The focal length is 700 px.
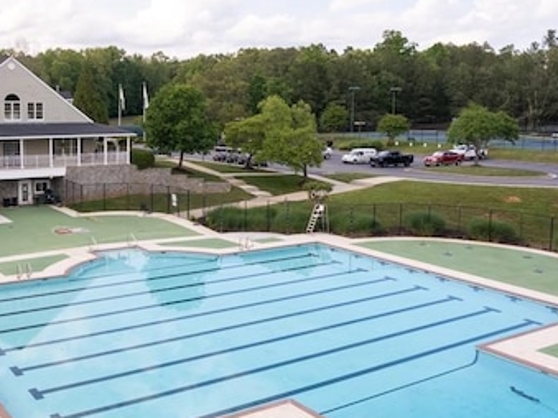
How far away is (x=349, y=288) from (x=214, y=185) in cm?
2385

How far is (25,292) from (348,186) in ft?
91.4

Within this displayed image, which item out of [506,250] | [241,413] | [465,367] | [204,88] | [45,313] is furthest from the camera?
[204,88]

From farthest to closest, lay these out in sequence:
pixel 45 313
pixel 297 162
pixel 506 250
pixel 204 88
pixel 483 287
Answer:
pixel 204 88 > pixel 297 162 > pixel 506 250 > pixel 483 287 > pixel 45 313

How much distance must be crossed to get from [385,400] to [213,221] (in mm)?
20578

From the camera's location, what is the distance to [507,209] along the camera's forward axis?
3872cm

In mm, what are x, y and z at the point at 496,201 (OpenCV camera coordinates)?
(12120, -389, 40485)

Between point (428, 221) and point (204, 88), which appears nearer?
point (428, 221)

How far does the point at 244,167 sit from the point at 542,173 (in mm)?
22990

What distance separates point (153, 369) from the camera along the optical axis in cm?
1688

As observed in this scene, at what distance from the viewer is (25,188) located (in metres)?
41.0

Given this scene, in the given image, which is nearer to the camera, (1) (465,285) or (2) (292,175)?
(1) (465,285)

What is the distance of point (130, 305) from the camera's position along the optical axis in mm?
22225

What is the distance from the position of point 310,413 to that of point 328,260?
50.8 ft

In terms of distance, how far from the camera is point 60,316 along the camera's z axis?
20.9 meters

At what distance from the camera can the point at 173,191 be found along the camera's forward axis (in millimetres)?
44854

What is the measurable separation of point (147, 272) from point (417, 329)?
428 inches

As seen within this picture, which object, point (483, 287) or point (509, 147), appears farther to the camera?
point (509, 147)

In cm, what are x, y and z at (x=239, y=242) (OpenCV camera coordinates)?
(-179, 152, 3147)

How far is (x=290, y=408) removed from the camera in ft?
47.3

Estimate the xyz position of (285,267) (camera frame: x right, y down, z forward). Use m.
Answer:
(0.24, 2.34, 28.09)

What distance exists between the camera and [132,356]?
58.2ft

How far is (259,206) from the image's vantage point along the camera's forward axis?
38.8m
